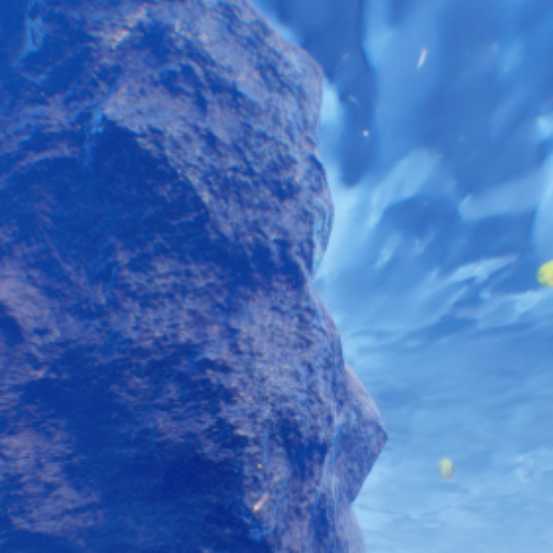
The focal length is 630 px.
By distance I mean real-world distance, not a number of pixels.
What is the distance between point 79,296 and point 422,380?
10.8 meters

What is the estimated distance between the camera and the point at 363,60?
32.0 ft

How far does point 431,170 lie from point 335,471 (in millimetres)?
5549

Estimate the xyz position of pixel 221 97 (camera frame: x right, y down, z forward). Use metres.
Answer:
(-0.56, -1.88, 7.67)

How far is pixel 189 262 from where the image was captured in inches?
288

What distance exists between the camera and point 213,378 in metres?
6.60

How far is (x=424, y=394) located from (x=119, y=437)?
11321 millimetres

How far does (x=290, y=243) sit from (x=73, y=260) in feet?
7.92

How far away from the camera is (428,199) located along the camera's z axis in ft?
37.6

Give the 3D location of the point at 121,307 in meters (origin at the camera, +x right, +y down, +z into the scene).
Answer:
(-1.65, 0.41, 7.09)

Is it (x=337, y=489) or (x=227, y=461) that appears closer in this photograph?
(x=227, y=461)

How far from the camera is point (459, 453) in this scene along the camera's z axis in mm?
19032

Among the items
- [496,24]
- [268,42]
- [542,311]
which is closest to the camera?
[268,42]

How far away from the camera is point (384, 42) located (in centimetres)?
950

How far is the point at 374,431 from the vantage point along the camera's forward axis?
8939mm

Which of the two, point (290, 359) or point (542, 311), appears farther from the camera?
point (542, 311)

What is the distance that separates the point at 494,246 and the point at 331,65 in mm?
4678

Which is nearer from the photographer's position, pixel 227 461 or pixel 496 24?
pixel 227 461

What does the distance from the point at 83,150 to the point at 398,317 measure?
8.53m

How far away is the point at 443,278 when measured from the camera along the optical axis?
12.9m

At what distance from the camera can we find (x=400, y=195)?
1147cm

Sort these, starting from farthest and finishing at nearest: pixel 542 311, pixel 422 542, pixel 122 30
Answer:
pixel 422 542 → pixel 542 311 → pixel 122 30

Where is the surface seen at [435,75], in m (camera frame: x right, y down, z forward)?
(2.36, -2.78, 9.74)
